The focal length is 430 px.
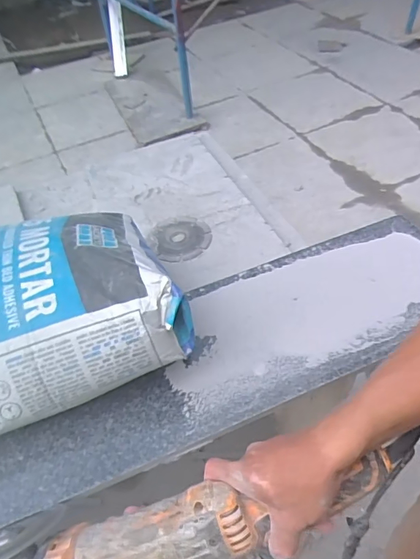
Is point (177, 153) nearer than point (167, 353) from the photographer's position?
No

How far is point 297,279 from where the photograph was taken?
0.61m

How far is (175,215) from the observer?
2.458 ft

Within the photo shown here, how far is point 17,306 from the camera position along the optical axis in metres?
0.44

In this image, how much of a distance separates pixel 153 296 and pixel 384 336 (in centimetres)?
29.4

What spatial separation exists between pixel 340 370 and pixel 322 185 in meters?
1.54

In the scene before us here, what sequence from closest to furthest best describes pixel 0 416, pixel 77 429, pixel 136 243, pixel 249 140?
pixel 0 416
pixel 77 429
pixel 136 243
pixel 249 140

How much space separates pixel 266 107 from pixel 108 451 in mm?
2286

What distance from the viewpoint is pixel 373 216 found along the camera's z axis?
5.890ft

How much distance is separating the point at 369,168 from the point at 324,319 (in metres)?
1.63

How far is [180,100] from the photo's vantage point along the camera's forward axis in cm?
247.5

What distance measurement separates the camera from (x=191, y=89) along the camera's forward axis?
8.274ft

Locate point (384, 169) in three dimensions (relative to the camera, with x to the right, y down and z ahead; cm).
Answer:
(79.2, -49.8, 196.3)

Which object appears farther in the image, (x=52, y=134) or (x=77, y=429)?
(x=52, y=134)

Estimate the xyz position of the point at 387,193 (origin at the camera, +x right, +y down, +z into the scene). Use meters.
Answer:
(0.772, -0.373, 1.880)

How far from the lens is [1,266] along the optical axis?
0.47m

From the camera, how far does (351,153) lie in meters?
2.07

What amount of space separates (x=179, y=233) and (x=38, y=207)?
0.29 metres

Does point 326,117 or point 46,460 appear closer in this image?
point 46,460

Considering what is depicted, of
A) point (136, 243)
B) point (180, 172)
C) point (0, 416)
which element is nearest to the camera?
point (0, 416)

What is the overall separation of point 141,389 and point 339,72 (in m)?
2.60

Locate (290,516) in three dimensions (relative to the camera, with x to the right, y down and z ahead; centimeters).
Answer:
(6.3, 18.7, 34.1)

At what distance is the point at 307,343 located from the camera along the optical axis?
0.54 meters
